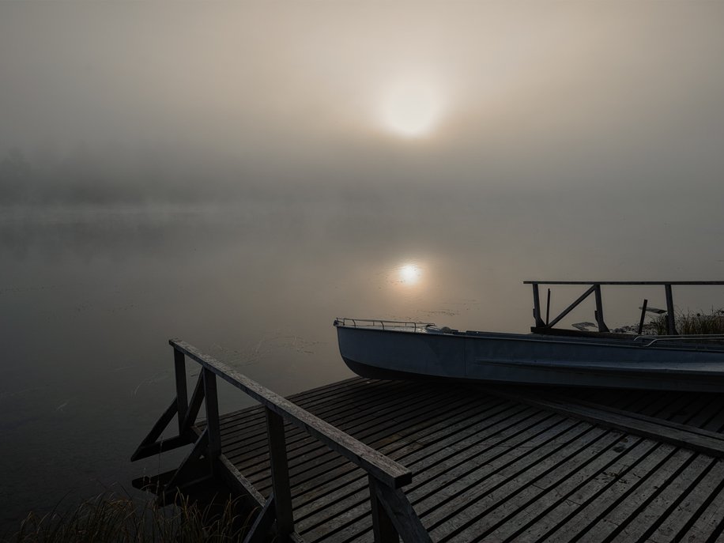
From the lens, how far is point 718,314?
45.6 ft

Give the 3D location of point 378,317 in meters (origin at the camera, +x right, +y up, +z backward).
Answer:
(0.59, -1.74, -17.87)

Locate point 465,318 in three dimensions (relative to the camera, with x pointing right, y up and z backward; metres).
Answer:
(3.69, -1.71, -17.08)

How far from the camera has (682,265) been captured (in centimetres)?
2848

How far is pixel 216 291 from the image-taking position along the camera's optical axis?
80.4 feet

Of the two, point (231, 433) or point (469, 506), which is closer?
point (469, 506)

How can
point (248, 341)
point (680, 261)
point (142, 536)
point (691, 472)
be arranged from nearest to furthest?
point (142, 536) → point (691, 472) → point (248, 341) → point (680, 261)

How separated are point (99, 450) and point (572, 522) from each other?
7428 millimetres

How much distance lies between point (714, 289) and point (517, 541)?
23667 mm

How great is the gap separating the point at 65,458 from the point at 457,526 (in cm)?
690

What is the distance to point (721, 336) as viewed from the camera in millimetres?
6177

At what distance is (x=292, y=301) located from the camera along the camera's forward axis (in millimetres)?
21363

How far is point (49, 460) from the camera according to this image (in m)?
7.46

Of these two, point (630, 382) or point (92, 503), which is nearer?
point (92, 503)

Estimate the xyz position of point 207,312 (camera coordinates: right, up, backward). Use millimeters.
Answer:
(-6455, -1719, -19432)

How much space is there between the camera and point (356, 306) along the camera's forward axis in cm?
2014

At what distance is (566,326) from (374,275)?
45.2 feet

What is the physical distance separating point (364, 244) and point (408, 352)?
4314 cm

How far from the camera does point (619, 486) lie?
405 centimetres

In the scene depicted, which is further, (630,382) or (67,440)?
(67,440)

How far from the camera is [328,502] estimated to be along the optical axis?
4035 mm

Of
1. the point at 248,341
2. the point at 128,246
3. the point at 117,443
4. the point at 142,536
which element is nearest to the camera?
the point at 142,536

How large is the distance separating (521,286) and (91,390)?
19212 mm
